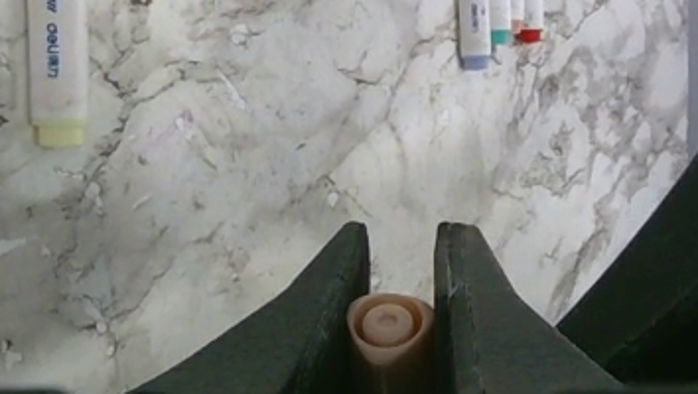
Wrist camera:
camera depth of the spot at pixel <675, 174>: 69 centimeters
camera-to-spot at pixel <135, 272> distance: 24 centimeters
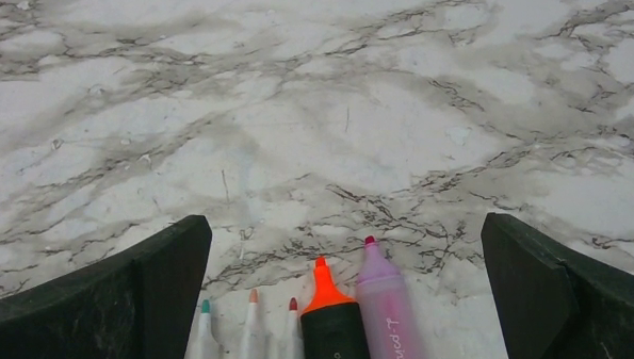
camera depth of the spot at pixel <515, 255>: 12 centimeters
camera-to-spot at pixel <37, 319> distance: 8 centimeters
